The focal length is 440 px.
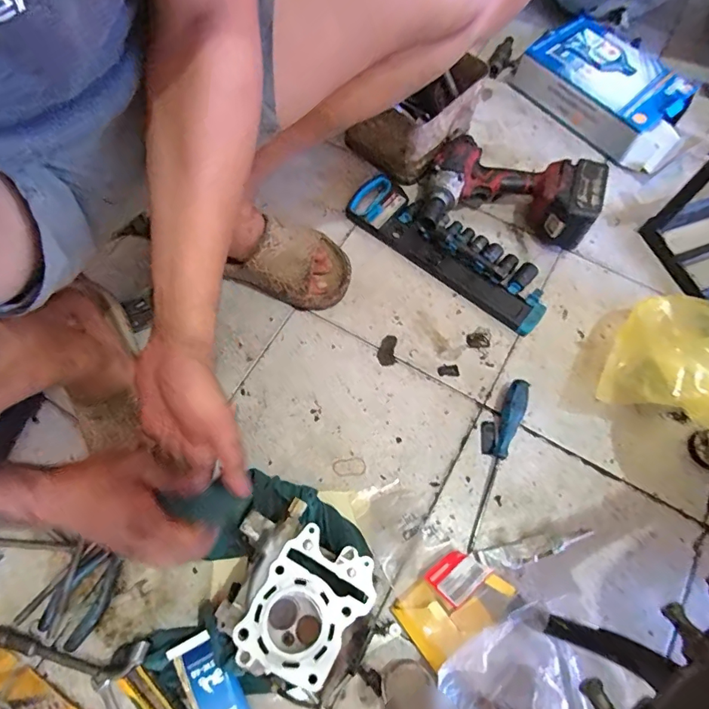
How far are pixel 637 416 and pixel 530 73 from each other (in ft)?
1.967

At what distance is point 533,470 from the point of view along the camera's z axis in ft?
1.857

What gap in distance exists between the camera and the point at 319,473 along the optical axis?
0.544m

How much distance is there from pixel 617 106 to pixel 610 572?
69.7cm

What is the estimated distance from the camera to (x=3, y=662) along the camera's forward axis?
0.441 m

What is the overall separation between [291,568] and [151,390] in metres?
0.213

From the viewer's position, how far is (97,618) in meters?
0.455

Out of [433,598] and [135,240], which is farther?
[135,240]

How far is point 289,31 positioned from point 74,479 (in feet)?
1.409

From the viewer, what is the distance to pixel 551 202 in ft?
2.143

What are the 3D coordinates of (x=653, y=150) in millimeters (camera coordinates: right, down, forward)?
(468, -317, 730)

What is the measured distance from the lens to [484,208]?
0.737m

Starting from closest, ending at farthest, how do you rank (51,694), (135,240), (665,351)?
(51,694) → (665,351) → (135,240)

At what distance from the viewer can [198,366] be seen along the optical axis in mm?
324

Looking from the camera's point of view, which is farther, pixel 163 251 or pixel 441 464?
pixel 441 464

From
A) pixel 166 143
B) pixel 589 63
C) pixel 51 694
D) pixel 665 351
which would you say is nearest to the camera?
pixel 166 143

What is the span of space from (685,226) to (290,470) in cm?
75.5

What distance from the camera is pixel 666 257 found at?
71.0cm

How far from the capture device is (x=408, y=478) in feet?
1.802

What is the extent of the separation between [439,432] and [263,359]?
0.855ft

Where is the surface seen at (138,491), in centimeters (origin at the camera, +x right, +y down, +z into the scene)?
(-17.3, 11.0, 33.3)

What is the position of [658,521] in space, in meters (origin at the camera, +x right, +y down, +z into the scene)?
(0.381, 0.212, 0.555)

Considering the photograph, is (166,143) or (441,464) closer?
(166,143)
